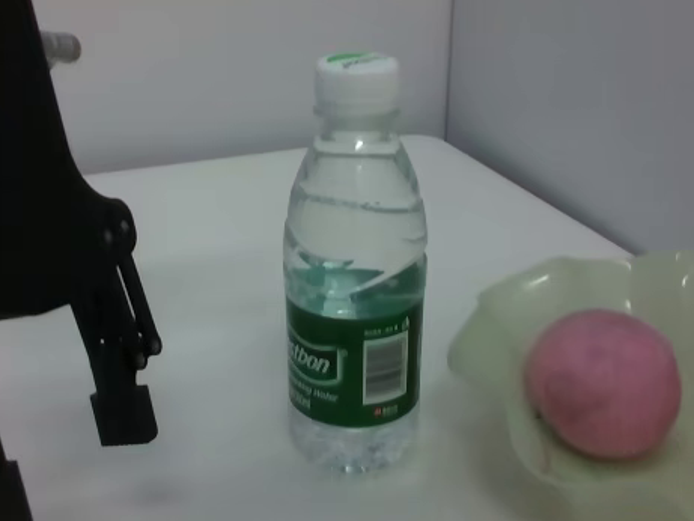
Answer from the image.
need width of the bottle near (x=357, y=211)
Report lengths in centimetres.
Approximately 5.7 centimetres
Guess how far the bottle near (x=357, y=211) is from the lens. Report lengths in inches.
Approximately 13.8 inches
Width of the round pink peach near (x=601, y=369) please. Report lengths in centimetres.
Approximately 6.5 centimetres
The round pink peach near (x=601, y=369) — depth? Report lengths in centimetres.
Approximately 38.4 centimetres
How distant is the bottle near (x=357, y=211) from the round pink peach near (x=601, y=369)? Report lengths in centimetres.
Approximately 12.6 centimetres
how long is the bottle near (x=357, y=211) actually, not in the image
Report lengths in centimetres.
Approximately 17.6 centimetres
